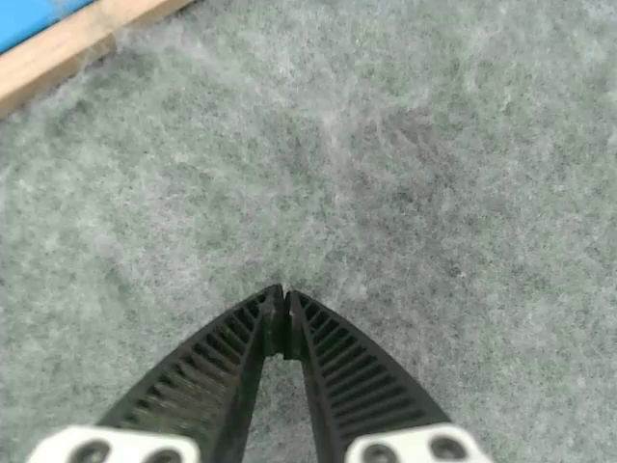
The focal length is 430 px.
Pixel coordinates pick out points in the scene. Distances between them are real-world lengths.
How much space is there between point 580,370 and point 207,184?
5.93 inches

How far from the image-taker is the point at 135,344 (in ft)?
0.42

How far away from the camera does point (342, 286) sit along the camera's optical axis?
14.4cm

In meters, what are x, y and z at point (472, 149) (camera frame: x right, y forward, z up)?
(0.057, 0.162, 0.031)

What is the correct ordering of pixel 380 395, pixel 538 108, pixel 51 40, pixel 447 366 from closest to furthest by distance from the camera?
pixel 380 395 → pixel 51 40 → pixel 447 366 → pixel 538 108

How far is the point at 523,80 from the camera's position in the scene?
0.17 metres

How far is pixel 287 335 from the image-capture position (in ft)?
0.40

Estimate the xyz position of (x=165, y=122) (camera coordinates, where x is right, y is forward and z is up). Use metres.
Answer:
(-0.048, 0.137, 0.034)

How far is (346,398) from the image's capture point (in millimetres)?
87

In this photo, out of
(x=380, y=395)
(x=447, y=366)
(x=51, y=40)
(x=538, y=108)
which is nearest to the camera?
(x=380, y=395)

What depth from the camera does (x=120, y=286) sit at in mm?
128

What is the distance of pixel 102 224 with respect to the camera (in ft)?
0.42

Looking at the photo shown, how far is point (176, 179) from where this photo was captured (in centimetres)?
13.5

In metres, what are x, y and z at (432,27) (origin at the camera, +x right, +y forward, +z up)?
(0.043, 0.164, 0.077)

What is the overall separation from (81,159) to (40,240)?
0.086ft

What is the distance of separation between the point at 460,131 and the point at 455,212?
0.101ft

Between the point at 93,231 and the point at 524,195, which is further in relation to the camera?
the point at 524,195

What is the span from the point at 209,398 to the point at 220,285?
5.2cm

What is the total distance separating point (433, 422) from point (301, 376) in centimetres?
6.3

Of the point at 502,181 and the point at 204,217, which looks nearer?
the point at 204,217

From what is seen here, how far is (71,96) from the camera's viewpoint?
0.13 m

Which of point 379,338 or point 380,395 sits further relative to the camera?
point 379,338

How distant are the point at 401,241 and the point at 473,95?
6.4 cm
